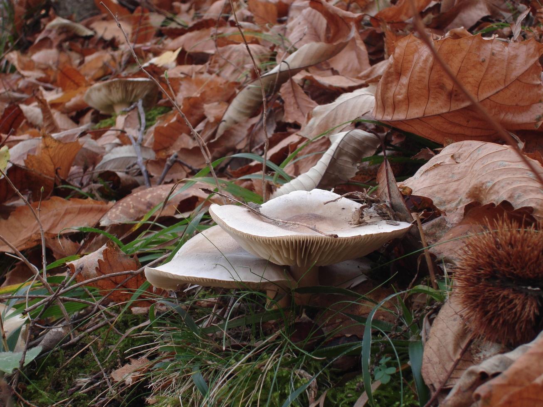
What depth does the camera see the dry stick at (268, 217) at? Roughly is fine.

12 in

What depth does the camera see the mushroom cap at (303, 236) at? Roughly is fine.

11 in

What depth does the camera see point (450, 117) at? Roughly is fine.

13 in

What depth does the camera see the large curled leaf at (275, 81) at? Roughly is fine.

20 in

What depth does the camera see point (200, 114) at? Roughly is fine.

23 in

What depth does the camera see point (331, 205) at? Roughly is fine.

12 in

